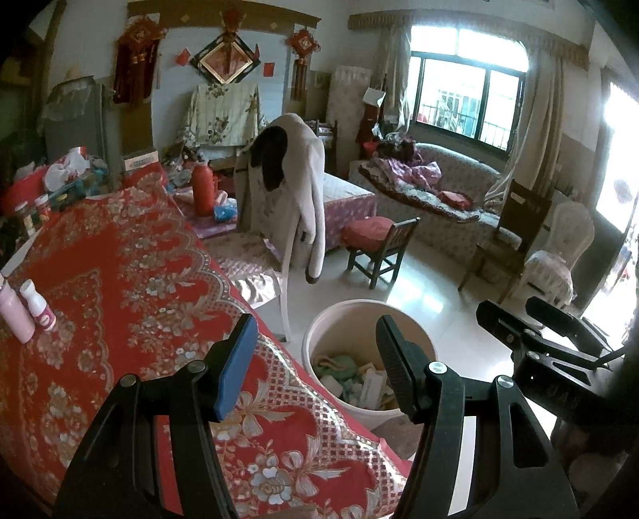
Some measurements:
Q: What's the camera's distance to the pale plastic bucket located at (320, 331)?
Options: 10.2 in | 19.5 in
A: 19.5 in
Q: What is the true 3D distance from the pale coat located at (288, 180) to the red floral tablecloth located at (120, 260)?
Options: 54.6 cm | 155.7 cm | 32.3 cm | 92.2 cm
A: 54.6 cm
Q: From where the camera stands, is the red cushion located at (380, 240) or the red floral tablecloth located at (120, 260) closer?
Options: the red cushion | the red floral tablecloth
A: the red floral tablecloth
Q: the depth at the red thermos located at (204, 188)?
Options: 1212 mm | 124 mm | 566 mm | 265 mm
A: 1212 mm
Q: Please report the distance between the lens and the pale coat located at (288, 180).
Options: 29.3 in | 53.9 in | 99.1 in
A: 29.3 in
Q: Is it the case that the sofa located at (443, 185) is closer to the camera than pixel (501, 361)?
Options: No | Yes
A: No
